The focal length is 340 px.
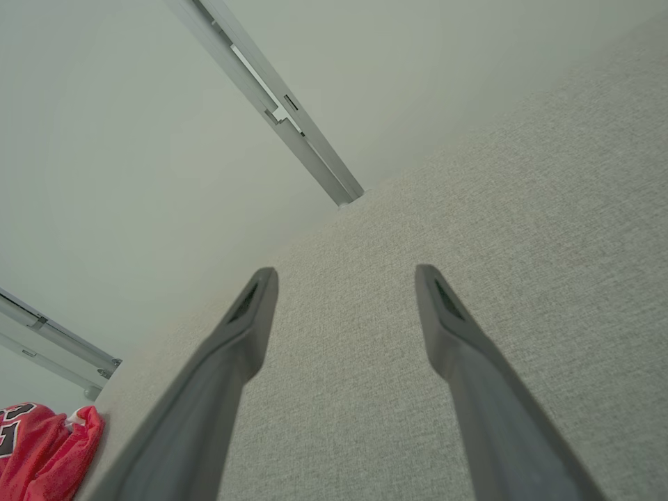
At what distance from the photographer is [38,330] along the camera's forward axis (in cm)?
107.6

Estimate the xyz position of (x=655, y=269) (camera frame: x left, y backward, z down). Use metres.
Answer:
(-0.166, -0.172, 0.010)

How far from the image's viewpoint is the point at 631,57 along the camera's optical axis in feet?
1.019

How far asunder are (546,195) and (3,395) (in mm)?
1358

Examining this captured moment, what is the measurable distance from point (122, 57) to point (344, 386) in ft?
2.483

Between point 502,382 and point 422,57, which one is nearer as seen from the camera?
point 502,382

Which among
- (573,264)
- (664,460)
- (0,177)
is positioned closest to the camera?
(664,460)

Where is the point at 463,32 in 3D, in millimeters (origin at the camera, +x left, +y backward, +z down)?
(-235, -611, -396)

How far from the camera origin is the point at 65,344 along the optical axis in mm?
1121

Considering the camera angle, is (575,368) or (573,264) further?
(573,264)

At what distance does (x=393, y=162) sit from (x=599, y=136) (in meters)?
0.514

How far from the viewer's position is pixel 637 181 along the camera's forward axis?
21.2 centimetres

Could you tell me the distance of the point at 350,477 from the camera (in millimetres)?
203

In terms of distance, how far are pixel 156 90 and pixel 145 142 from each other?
4.91 inches

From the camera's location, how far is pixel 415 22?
60.5 cm

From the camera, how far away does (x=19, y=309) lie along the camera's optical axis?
1055 millimetres

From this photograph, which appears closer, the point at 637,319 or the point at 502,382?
the point at 502,382

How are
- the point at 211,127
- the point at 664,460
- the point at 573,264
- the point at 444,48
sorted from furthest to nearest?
the point at 211,127
the point at 444,48
the point at 573,264
the point at 664,460

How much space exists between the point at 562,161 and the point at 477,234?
8.9 centimetres

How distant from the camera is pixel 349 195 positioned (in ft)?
2.649

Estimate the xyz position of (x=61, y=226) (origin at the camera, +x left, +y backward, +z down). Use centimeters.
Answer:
(72.0, -88.7, -6.3)

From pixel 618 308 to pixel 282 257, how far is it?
15.06 inches

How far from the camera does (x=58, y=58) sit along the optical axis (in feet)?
2.156
